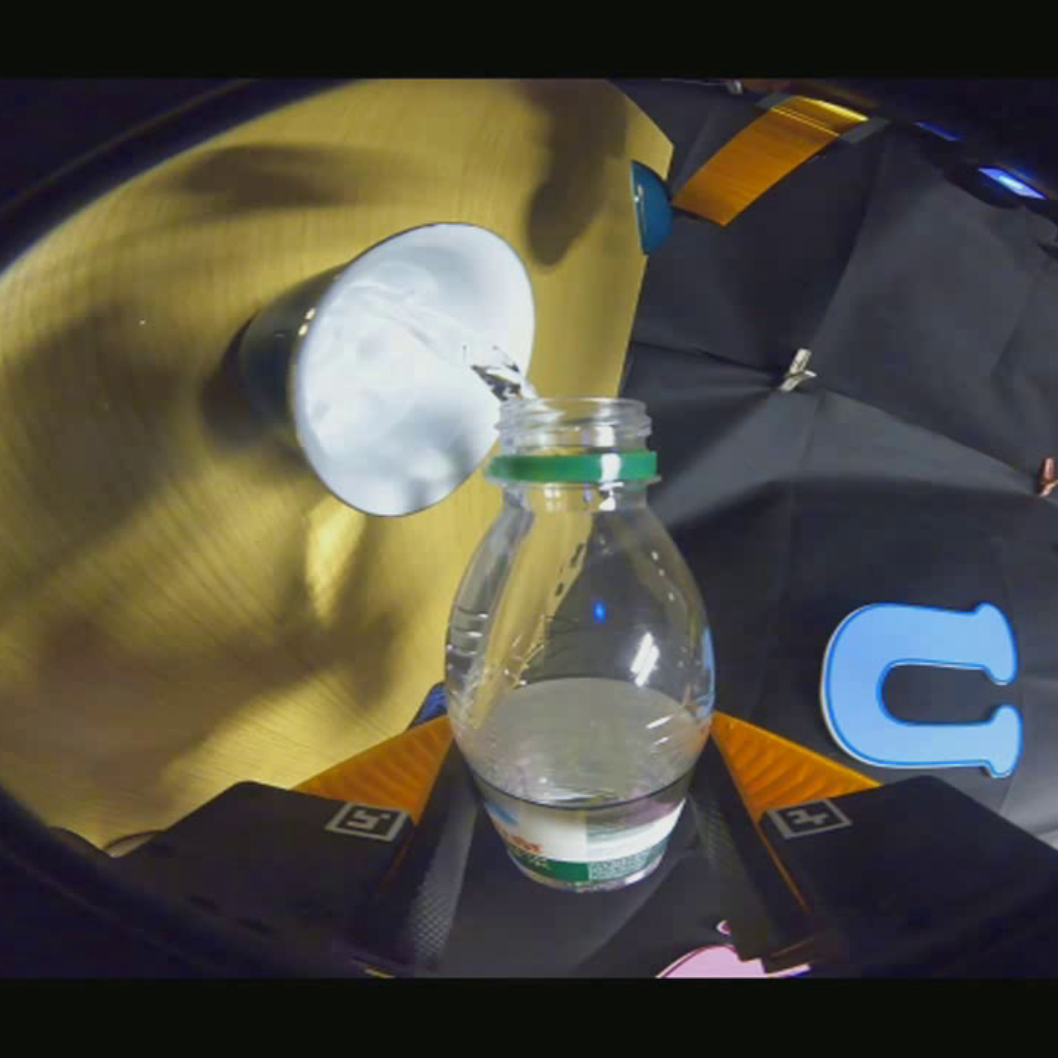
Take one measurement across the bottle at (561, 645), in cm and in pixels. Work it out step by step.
Physical size ≈ 5.8 cm
Edge pixels: (447, 645), (710, 645)
Size in the image = 710 − 447 = 263 px
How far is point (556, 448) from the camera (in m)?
0.090
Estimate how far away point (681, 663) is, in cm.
9.9
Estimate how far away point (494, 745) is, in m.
0.101
